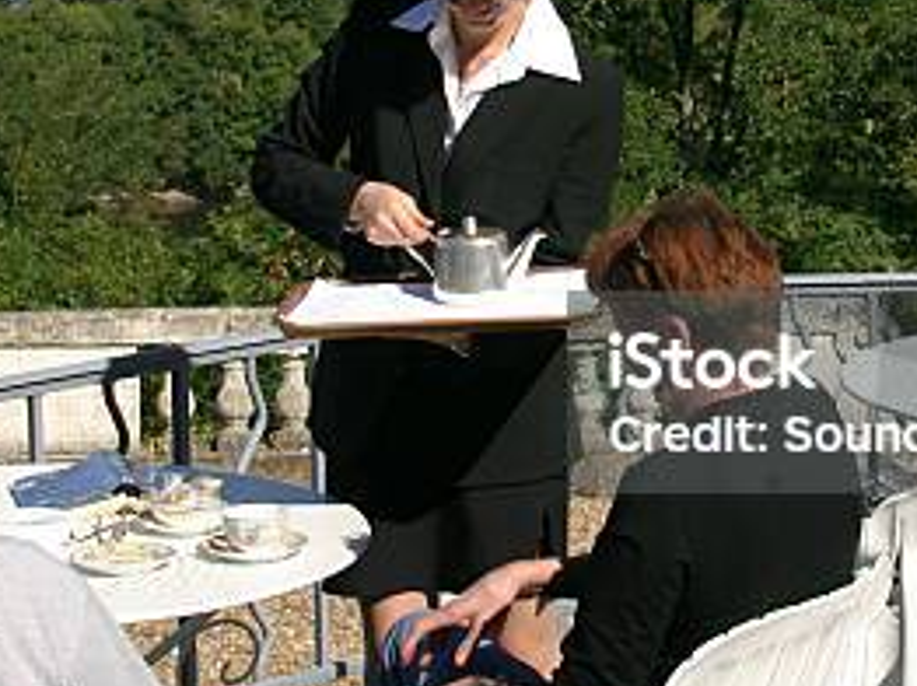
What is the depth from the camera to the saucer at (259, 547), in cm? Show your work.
Edge pixels: (200, 551), (306, 543)
Physical span parallel to the image plane ≈ 14.1 cm
Span in the image = √((306 − 200)² + (551 − 543)²) = 106 px
Focal length ≈ 2530 px
Depth = focal length × physical span ÷ span in the image = 2530 × 14.1 ÷ 106 = 336.5 cm
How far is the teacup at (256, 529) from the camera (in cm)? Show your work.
Edge pixels: (224, 534), (296, 534)
Physical span parallel to the image plane ≈ 9.7 cm
Span in the image = 296 − 224 = 72 px
Depth = focal length × physical span ÷ span in the image = 2530 × 9.7 ÷ 72 = 340.8 cm
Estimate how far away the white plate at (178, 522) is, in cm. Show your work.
Edge pixels: (142, 523), (222, 523)
Physical span parallel to the image plane ≈ 10.9 cm
Span in the image = 222 − 142 = 80 px
Depth = focal length × physical span ÷ span in the image = 2530 × 10.9 ÷ 80 = 344.7 cm
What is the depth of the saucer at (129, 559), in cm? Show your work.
Edge pixels: (71, 561), (175, 550)
Physical span parallel to the image plane ≈ 13.8 cm
Span in the image = √((175 − 71)² + (561 − 550)²) = 105 px
Depth = focal length × physical span ÷ span in the image = 2530 × 13.8 ÷ 105 = 332.5 cm
